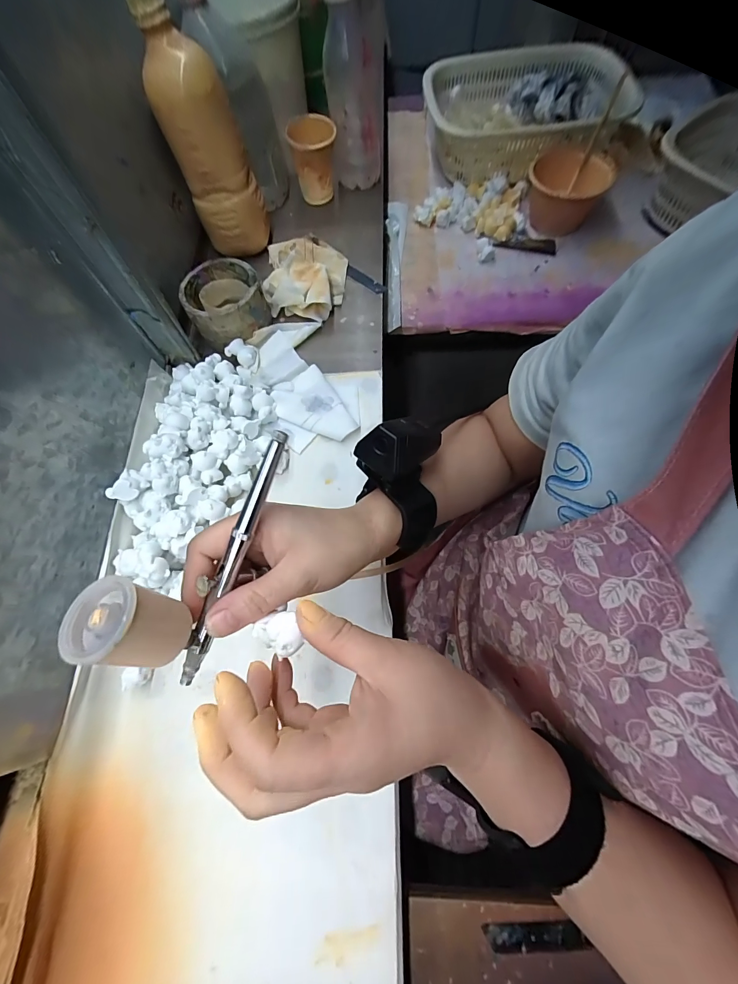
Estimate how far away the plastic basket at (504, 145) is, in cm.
58.3
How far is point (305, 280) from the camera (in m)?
0.436
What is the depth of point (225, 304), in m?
0.398
